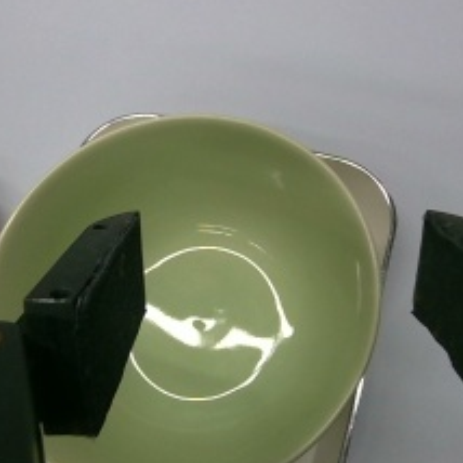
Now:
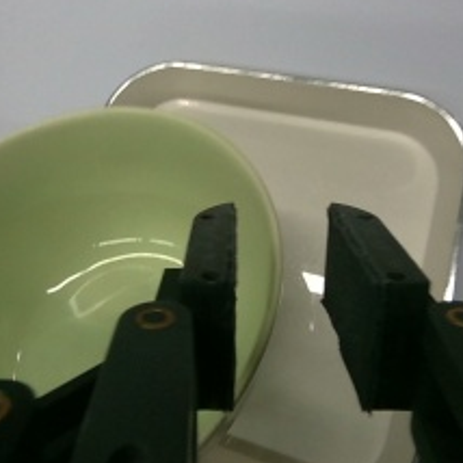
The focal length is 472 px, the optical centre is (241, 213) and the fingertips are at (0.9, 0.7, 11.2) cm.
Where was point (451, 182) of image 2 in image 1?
[377, 235]
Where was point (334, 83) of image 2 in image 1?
[288, 140]
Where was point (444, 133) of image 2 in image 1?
[373, 192]
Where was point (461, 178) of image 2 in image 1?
[387, 232]
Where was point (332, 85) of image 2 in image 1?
[286, 141]
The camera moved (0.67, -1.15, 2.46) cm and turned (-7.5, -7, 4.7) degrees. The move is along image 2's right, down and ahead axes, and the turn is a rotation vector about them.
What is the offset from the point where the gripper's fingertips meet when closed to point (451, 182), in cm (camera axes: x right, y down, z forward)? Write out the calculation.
In image 1: (377, 235)
Lens distortion: small
With the camera's turn undone = (377, 235) rotated by (7.5, 7, -4.7) degrees = (442, 158)
Disparity in y = 158 - 182 = -24 px
Pixels from centre = 158 - 213 = -55 px
Depth = (focal length * move down - pixels from centre * move ahead) / disparity = (472 * (-1.15) - (-55) * 2.46) / (-24) = (-542.8 - (-135.3)) / (-24) = -407.5 / (-24) = 17.0 cm
Right of the camera = (x - centre x) * depth / focal length = (451 - 241) * 17.0 / 472 = 7.6 cm
Down from the camera = (y - centre y) * depth / focal length = (182 - 213) * 17.0 / 472 = -1.1 cm
From the fingertips = (right, down, depth) - fingertips = (7.6, -1.1, 17.0) - (0.9, 0.7, 11.2) = (6.7, -1.8, 5.8) cm
Between the fingers? no
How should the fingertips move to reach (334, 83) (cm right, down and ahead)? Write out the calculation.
In image 1: (288, 140)
Lens distortion: small, but the point shifts too little to triangulate reliably
Estimated depth ~ 18.4 cm
Right of the camera = (x - centre x) * depth / focal length = (334 - 241) * 18.4 / 472 = 3.6 cm
Down from the camera = (y - centre y) * depth / focal length = (83 - 213) * 18.4 / 472 = -5.1 cm
From the fingertips = (right, down, depth) - fingertips = (3.6, -5.1, 18.4) - (0.9, 0.7, 11.2) = (2.7, -5.8, 7.2) cm
Between the fingers? no
